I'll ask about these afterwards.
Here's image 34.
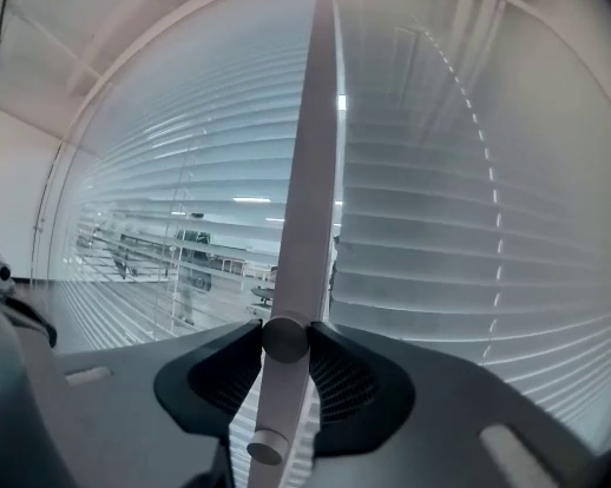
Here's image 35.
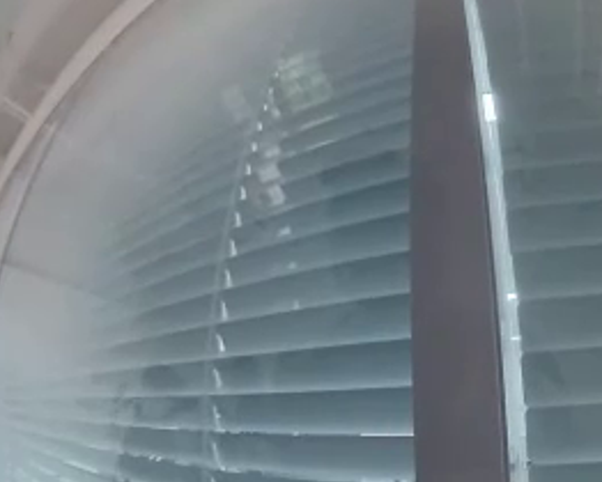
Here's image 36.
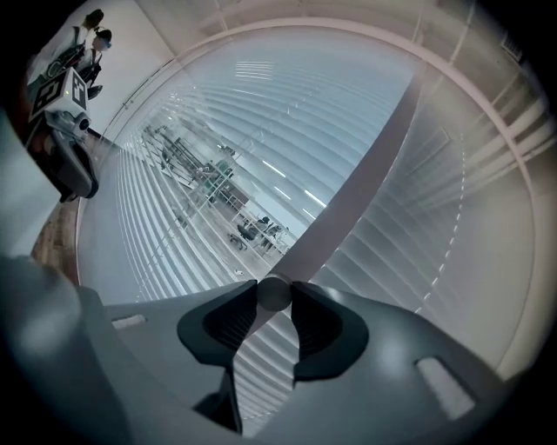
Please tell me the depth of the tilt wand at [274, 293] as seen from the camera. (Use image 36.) 10.0 centimetres
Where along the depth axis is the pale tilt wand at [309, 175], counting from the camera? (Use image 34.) 11.5 centimetres
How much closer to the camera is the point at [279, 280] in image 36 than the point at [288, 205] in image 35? 14.9 centimetres
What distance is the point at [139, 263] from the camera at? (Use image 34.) 19.8 centimetres
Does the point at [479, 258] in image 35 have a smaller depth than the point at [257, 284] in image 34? Yes
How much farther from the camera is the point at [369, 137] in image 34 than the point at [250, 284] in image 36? 4.7 centimetres
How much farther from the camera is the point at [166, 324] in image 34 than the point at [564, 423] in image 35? 9.0 centimetres
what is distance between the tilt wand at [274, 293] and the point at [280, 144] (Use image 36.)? 18.8 centimetres
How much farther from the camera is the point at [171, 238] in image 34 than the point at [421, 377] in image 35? 8.7 centimetres
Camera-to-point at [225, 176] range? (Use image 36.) 18.8 centimetres
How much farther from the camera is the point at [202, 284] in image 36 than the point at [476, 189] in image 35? 4.4 centimetres
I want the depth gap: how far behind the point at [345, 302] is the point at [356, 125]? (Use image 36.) 9.7 centimetres
